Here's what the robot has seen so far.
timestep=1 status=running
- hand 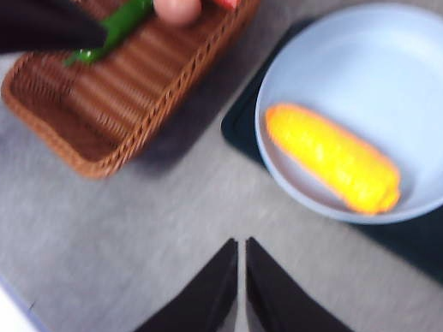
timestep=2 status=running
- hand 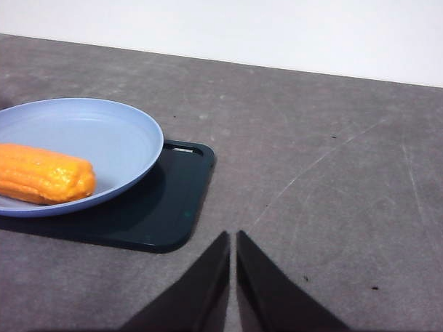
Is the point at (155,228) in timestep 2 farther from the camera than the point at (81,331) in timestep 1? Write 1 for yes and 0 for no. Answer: 0
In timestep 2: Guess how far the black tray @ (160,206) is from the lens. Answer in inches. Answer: 12.1 inches
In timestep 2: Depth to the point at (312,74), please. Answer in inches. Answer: 27.2 inches
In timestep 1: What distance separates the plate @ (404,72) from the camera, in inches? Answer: 14.0 inches
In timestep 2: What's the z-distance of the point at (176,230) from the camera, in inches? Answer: 11.0 inches
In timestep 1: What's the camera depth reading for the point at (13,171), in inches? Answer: 18.5 inches
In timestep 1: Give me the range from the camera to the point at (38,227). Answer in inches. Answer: 17.1 inches
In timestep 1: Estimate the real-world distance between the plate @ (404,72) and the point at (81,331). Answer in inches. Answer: 15.4 inches
